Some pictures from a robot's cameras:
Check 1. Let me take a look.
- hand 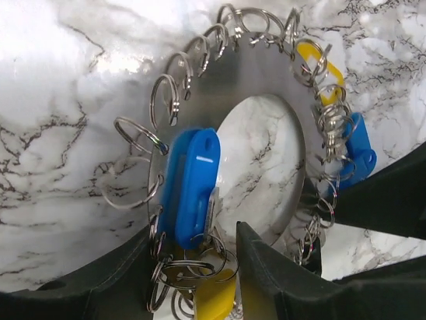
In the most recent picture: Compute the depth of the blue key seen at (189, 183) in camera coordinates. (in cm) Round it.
12 centimetres.

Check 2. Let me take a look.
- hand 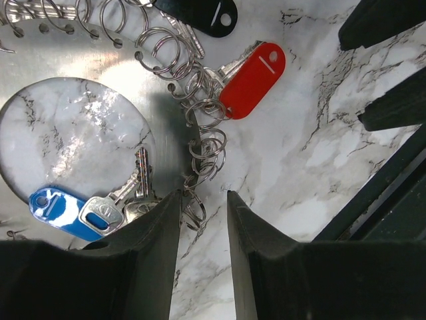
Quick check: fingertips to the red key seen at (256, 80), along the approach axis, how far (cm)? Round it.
5 centimetres.

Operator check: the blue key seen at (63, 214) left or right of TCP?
Left.

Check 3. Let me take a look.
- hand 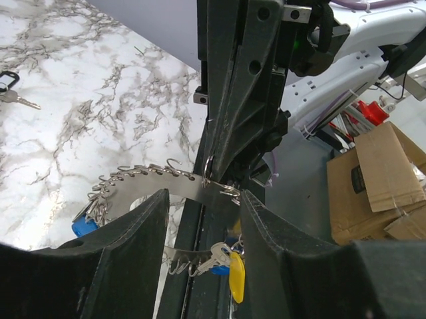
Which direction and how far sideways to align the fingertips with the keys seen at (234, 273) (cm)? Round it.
2 centimetres to the right.

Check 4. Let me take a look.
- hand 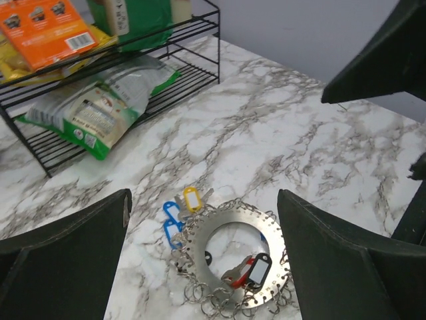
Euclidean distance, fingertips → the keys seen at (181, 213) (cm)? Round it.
25 centimetres.

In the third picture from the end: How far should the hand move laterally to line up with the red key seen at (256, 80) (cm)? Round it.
3 centimetres to the right.

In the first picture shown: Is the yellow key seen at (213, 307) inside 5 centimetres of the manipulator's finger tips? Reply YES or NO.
YES.

